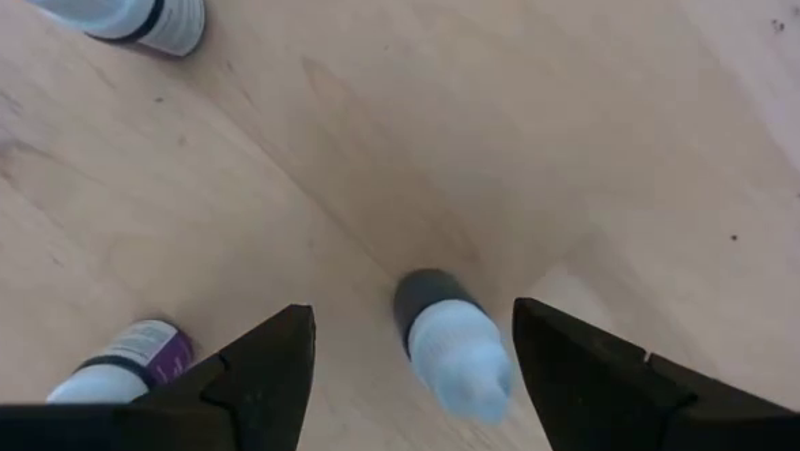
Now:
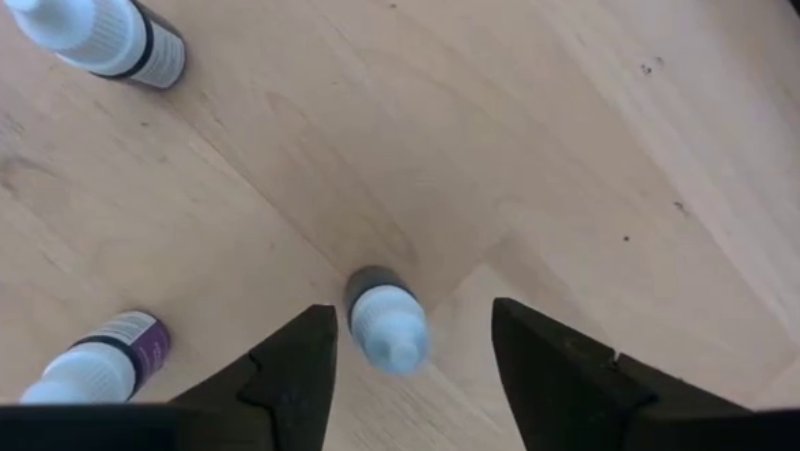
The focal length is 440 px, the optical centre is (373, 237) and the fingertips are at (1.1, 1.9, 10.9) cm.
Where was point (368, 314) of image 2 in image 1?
[434, 339]
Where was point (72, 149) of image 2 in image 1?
[76, 130]
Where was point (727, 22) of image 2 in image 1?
out of view
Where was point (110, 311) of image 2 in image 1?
[127, 318]
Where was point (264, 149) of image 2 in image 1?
[300, 129]
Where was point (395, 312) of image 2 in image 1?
[469, 339]
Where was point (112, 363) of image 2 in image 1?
[124, 389]
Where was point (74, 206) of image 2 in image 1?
[79, 196]
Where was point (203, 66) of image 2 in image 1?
[227, 29]
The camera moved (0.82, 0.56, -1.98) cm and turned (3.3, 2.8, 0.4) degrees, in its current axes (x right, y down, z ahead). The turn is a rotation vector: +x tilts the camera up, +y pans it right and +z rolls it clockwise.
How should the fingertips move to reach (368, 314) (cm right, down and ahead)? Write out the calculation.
Same point in image 1: (434, 339)
Lens distortion: small
Without the rotation = (434, 339) rotated by (-3.3, -2.8, -0.4) degrees = (414, 365)
Shift in y = 365 - 314 = 51 px
Pixels from centre = 365 - 237 = 128 px
Depth = (focal length · move down - pixels from centre · move ahead) / shift = (440 · 0.56 - 128 · (-1.98)) / 51 = (246.4 - (-253.44)) / 51 = 499.84 / 51 = 9.8 cm
Right of the camera = (x - centre x) · depth / focal length = (368 - 373) · 9.8 / 440 = -0.1 cm
Down from the camera = (y - centre y) · depth / focal length = (314 - 237) · 9.8 / 440 = 1.7 cm
From the fingertips = (right, down, depth) - fingertips = (-0.1, 1.7, 9.8) - (1.1, 1.9, 10.9) = (-1.2, -0.2, -1.1) cm
Would closing now pinch that exact spot? yes
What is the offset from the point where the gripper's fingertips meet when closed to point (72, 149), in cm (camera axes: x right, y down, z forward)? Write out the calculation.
Same point in image 1: (76, 130)
Lens distortion: small
Without the rotation = (76, 130) rotated by (-3.3, -2.8, -0.4) degrees = (47, 155)
Shift in x = 47 - 72 = -25 px
Pixels from centre = 47 - 373 = -326 px
Depth = (focal length · move right - pixels from centre · move ahead) / shift = (440 · 0.82 - (-326) · (-1.98)) / (-25) = (360.8 - 645.48) / (-25) = -284.68 / (-25) = 11.4 cm
Right of the camera = (x - centre x) · depth / focal length = (72 - 373) · 11.4 / 440 = -7.8 cm
Down from the camera = (y - centre y) · depth / focal length = (149 - 237) · 11.4 / 440 = -2.3 cm
From the fingertips = (right, down, depth) - fingertips = (-7.8, -2.3, 11.4) - (1.1, 1.9, 10.9) = (-8.9, -4.2, 0.5) cm
Would closing now pinch that exact spot? no
